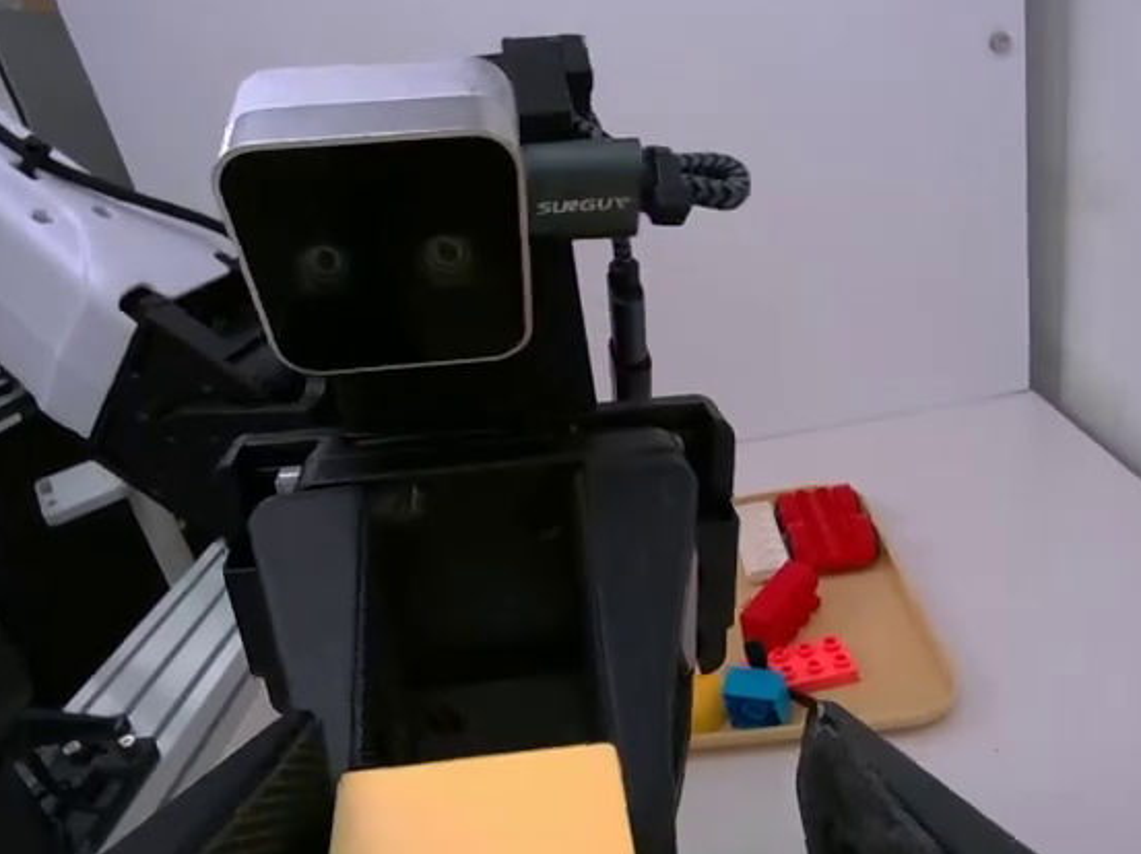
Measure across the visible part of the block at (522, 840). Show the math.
Physical span ≈ 3.2 cm
Opposite edges: (333, 840), (632, 840)
Span in pixels = 632 - 333 = 299 px
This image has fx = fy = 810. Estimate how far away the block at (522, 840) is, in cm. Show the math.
Distance from the camera = focal length × physical span / span in pixels = 810 × 3.2 / 299 = 8.7 cm
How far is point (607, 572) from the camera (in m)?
0.126
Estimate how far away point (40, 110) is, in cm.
69.8
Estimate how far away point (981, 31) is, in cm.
63.6
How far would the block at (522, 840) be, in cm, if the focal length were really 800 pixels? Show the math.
Distance from the camera = focal length × physical span / span in pixels = 800 × 3.2 / 299 = 8.6 cm
